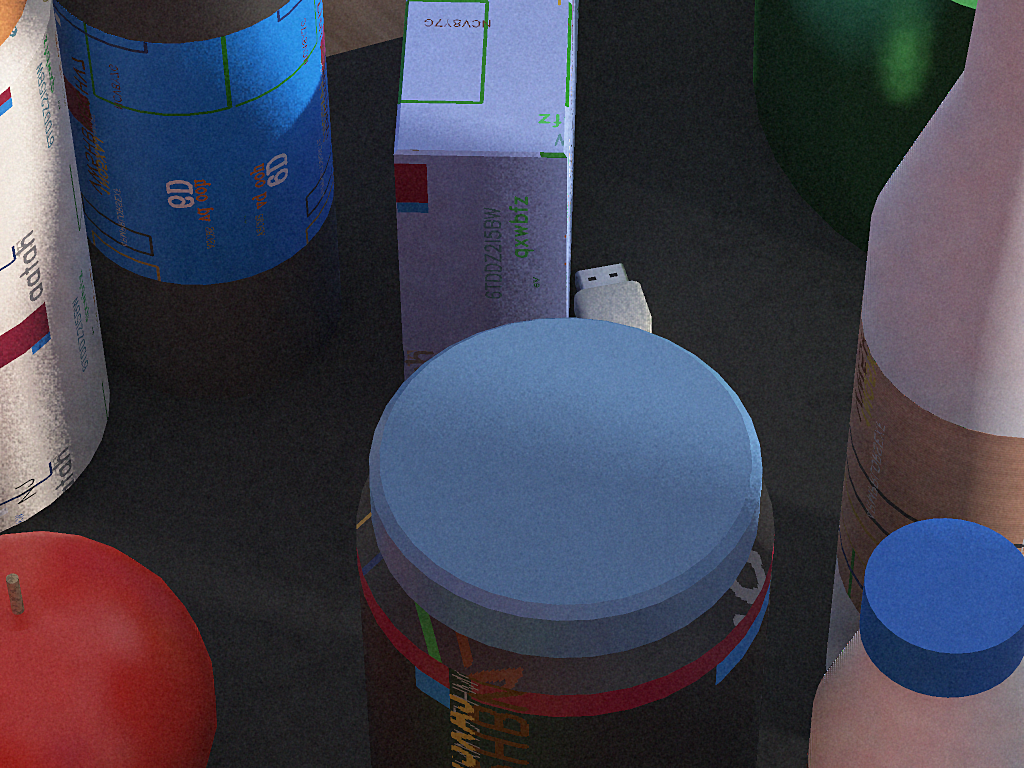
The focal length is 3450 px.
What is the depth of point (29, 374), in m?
0.753
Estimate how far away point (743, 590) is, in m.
0.631
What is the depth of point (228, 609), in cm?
77.4
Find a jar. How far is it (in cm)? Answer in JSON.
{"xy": [564, 557], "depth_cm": 61.4}
